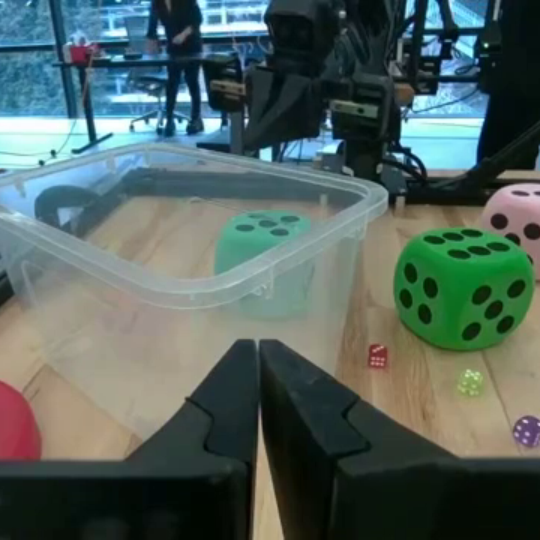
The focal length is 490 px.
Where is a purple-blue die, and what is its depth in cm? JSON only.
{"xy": [530, 432], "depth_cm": 30.5}
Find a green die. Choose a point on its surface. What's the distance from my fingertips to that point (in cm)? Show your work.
Where the fingertips would meet: at (262, 359), depth ~ 11.0 cm
Green die: at (462, 270), depth ~ 36.2 cm
Forward = object depth - fingertip depth = 36.2 - 11.0 = 25.2 cm
Right of the fingertips ~ 17.3 cm
Down from the fingertips ~ -2.2 cm
Total distance = sqrt(forward**2 + right**2 + down**2) = sqrt(25.2**2 + 17.3**2 + (-2.2)**2) = 30.6 cm
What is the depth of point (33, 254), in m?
0.306
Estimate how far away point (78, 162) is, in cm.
40.9
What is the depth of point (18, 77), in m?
4.733
